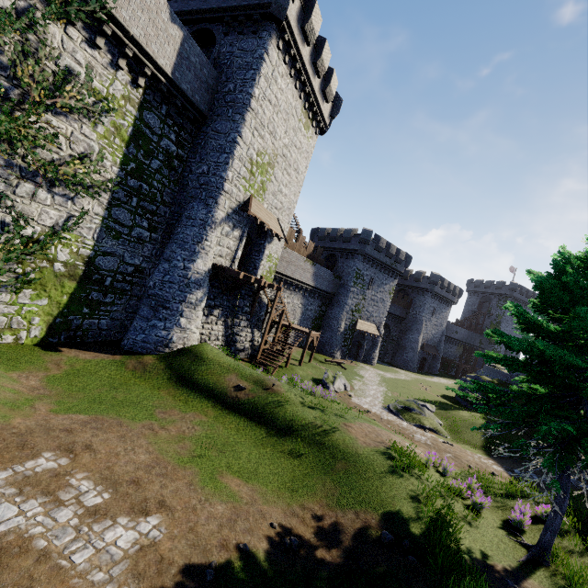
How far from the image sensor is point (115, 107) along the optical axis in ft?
42.9

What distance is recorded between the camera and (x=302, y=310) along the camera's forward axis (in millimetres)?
35062

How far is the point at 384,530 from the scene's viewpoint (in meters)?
7.65

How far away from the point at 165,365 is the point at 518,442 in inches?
558

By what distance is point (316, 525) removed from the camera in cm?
791

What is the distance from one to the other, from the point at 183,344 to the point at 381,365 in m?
36.9

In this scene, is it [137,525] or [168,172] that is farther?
[168,172]

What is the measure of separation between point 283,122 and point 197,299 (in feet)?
43.8

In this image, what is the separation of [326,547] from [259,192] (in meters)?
18.3

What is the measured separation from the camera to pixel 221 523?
6.96 meters

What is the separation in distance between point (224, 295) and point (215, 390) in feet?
25.7

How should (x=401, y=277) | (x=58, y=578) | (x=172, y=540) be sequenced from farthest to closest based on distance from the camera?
(x=401, y=277)
(x=172, y=540)
(x=58, y=578)

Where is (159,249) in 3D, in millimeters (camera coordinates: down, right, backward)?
(-2633, -7954, -17375)

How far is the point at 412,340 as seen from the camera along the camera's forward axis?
50.4 metres

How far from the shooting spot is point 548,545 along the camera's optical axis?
8.59 m

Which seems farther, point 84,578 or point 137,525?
point 137,525

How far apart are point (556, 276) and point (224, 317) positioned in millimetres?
17409

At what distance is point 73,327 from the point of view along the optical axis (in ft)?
46.4

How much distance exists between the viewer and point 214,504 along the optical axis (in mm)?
7512

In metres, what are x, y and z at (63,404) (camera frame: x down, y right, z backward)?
(3.71, -7.71, -9.84)

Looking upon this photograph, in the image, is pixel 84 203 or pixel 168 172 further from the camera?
pixel 168 172

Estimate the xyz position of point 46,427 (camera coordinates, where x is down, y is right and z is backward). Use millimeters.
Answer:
(3701, -6856, -8141)

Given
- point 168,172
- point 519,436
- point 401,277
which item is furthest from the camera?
point 401,277
